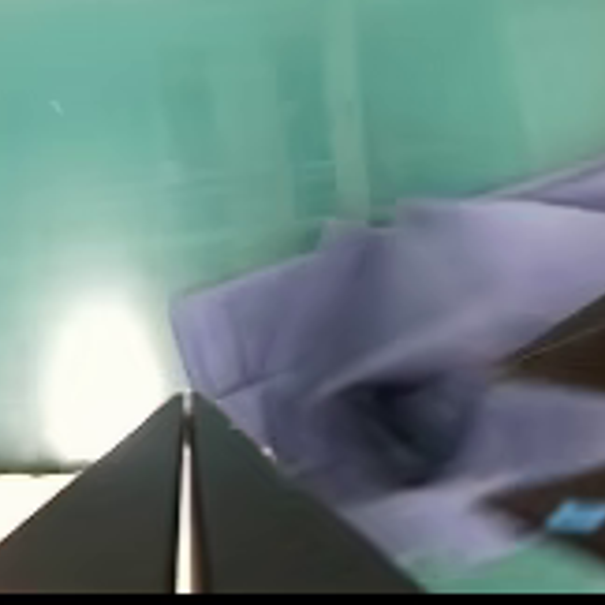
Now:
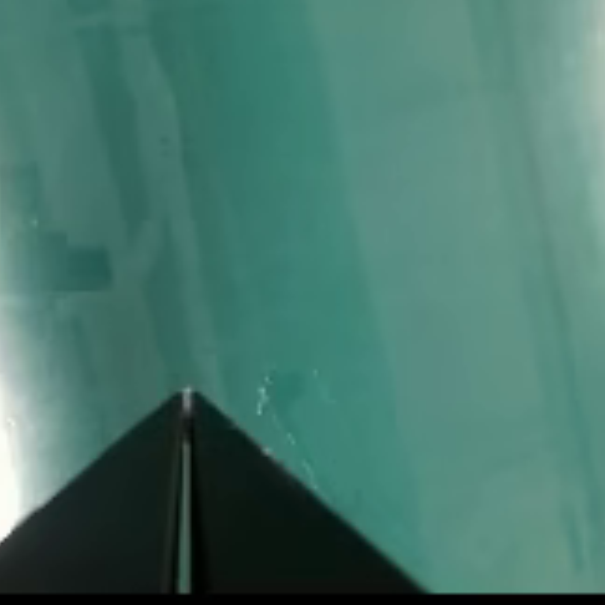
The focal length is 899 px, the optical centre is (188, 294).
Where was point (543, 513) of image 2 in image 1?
out of view
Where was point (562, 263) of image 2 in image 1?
out of view
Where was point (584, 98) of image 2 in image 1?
out of view
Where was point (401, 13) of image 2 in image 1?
out of view
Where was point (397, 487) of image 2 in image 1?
out of view
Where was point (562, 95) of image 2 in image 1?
out of view
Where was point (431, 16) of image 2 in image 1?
out of view
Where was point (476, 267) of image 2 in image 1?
out of view
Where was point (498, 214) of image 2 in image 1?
out of view
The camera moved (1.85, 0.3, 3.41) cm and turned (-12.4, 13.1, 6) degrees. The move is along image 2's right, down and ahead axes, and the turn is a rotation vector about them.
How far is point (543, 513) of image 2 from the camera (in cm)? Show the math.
Same point in image 1: out of view, so can't triangulate
Depth ≈ 48.9 cm
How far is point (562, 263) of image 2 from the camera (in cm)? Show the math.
Same point in image 1: out of view, so can't triangulate
Depth ≈ 47.5 cm
